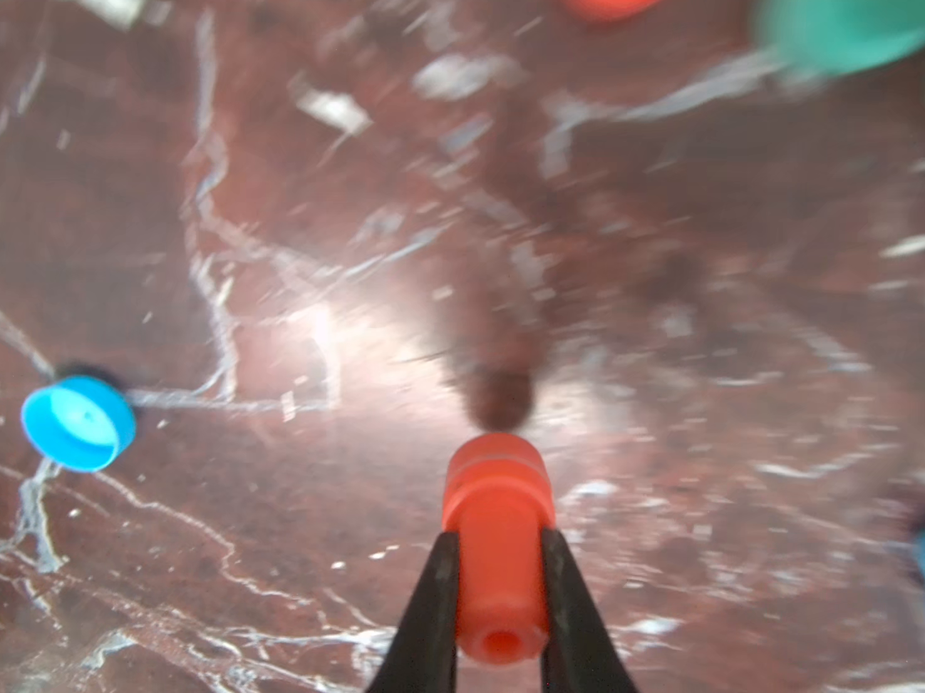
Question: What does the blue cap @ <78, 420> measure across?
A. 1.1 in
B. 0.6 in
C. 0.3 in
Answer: A

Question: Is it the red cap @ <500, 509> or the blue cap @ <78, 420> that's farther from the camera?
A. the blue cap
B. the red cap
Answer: A

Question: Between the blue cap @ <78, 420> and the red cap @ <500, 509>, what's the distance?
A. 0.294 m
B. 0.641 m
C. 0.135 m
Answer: C

